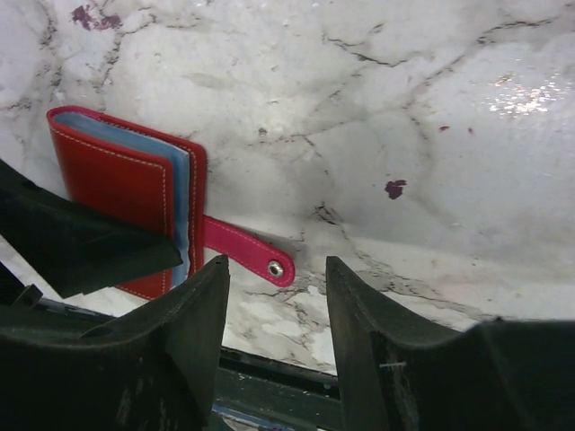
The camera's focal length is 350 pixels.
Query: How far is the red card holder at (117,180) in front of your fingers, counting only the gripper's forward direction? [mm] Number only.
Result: 45
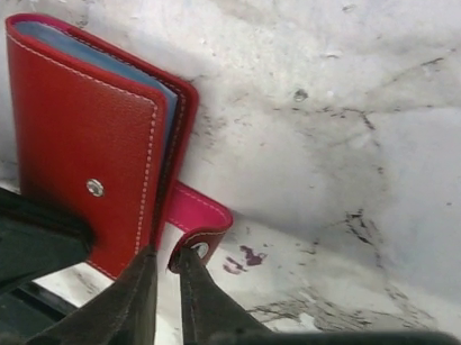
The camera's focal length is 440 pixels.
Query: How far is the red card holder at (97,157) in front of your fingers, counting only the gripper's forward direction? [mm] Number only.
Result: 38
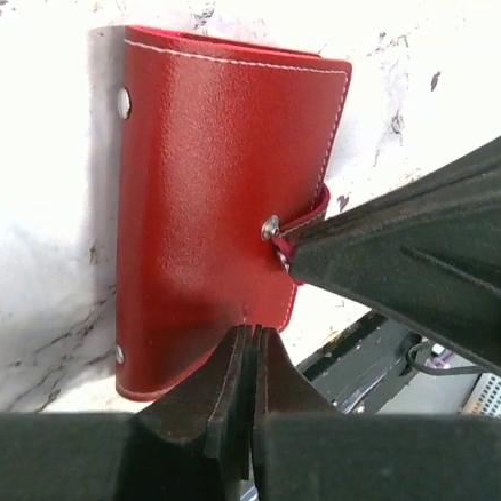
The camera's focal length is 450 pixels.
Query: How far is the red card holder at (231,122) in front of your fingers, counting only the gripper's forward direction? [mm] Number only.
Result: 19
